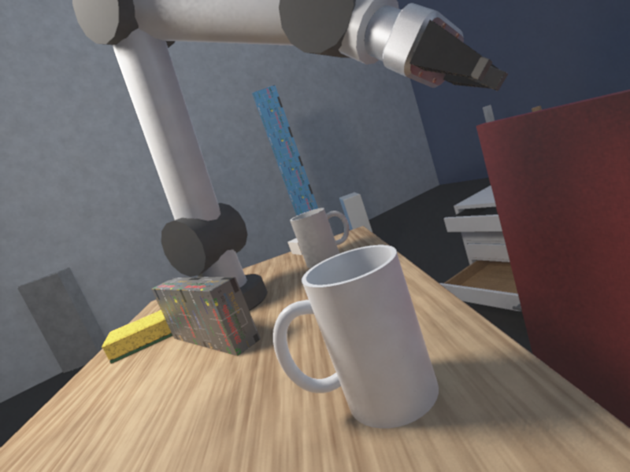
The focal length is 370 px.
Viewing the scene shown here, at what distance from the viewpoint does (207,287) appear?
1.425ft

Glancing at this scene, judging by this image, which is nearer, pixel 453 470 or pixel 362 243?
pixel 453 470

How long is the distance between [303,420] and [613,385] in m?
0.740

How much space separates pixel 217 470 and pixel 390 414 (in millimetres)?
134

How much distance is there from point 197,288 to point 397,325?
0.949 ft

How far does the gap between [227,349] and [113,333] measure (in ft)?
0.887

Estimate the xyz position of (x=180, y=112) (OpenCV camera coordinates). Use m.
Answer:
(-0.193, -0.178, 0.526)

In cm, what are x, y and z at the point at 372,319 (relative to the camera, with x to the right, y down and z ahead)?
(3.7, 5.3, 23.2)

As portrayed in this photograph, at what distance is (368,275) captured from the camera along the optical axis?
0.745 feet

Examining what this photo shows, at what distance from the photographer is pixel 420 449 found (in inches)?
8.85

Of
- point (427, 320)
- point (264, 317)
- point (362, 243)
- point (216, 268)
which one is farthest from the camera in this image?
point (362, 243)

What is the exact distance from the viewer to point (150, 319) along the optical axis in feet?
1.952

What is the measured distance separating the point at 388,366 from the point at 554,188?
24.34 inches

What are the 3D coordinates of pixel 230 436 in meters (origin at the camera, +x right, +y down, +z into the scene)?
(-0.069, 0.164, 0.297)

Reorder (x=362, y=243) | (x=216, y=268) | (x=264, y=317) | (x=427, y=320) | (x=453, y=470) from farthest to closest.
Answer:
(x=362, y=243)
(x=216, y=268)
(x=264, y=317)
(x=427, y=320)
(x=453, y=470)

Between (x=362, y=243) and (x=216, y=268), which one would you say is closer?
(x=216, y=268)

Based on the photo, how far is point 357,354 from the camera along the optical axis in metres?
0.239

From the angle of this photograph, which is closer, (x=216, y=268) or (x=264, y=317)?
(x=264, y=317)

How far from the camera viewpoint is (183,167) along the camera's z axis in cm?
53.2

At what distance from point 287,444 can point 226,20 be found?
1.500ft

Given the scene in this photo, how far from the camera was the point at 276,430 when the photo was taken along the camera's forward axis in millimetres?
286

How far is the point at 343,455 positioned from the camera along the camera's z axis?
0.790 ft

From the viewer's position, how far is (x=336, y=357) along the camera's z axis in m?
0.253
